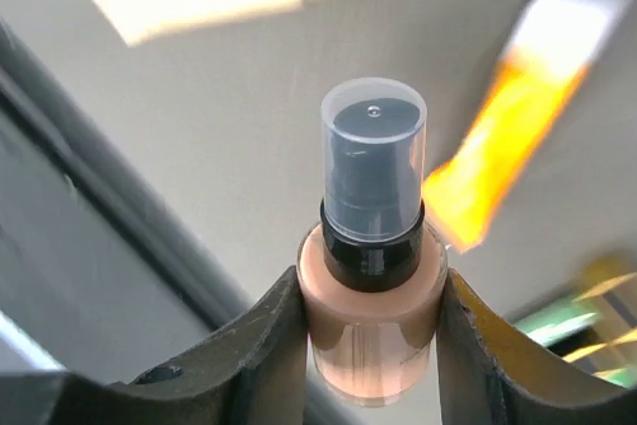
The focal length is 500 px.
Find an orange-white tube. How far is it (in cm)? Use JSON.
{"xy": [565, 24], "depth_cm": 19.1}
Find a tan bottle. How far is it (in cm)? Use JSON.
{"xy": [373, 269], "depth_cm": 11.0}
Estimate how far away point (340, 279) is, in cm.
11.6
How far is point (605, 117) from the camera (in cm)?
22.8
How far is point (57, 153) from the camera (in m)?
0.276
